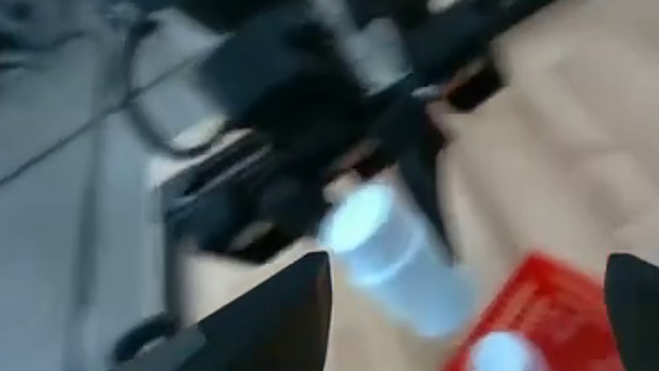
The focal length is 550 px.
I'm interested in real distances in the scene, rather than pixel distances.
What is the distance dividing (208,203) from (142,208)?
212.0 centimetres

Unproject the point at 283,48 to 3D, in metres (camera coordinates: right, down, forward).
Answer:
(-0.019, -0.058, 0.240)

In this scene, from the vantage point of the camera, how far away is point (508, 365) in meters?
0.317

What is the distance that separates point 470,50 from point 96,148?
9.124 feet

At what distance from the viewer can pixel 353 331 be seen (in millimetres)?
477

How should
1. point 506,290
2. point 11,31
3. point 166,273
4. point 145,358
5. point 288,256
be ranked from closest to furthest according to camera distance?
point 145,358, point 506,290, point 288,256, point 166,273, point 11,31

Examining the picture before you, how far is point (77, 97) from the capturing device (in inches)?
126.79

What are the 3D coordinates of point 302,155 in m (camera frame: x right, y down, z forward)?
(-0.013, -0.015, 0.289)

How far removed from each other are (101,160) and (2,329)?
78.8 cm

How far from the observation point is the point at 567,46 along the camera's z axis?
52.5cm

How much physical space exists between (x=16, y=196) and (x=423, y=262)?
307.3 centimetres

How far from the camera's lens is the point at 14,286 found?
245.1 cm

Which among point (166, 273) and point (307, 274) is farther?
point (166, 273)

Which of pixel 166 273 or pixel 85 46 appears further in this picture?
pixel 85 46

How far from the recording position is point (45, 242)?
99.72 inches

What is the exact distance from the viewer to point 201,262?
63.3 centimetres

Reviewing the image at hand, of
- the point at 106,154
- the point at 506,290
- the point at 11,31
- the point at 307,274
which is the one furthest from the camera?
the point at 11,31

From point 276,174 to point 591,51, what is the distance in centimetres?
37.6

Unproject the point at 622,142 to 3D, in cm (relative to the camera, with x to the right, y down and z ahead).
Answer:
(24.7, -3.7, 43.4)

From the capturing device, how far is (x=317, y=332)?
0.097 metres

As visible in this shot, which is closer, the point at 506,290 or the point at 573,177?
the point at 506,290

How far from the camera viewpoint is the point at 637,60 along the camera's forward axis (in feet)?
1.543

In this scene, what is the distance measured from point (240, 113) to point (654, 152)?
0.344m
